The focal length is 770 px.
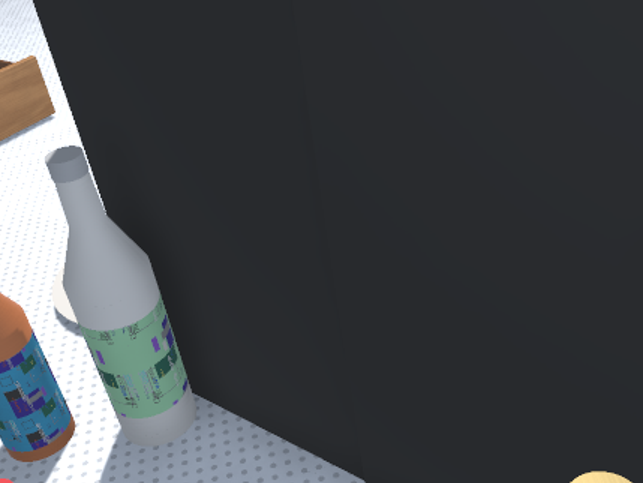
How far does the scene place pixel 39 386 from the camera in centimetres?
73.1

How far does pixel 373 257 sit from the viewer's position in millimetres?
514

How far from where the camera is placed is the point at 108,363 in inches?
27.48

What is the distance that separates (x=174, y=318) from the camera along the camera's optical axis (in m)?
0.75

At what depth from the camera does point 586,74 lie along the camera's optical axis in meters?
0.36

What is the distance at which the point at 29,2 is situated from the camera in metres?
2.19

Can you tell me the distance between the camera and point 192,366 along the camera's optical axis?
779 millimetres

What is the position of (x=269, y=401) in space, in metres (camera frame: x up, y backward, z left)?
(-0.149, -0.719, 0.049)

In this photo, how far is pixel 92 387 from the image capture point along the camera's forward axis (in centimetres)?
83.9

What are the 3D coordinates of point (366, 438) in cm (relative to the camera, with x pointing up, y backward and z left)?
(-16.4, -63.6, -3.7)

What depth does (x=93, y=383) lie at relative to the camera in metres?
0.84

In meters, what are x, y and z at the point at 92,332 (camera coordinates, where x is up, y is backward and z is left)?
(-0.079, -0.680, 0.200)
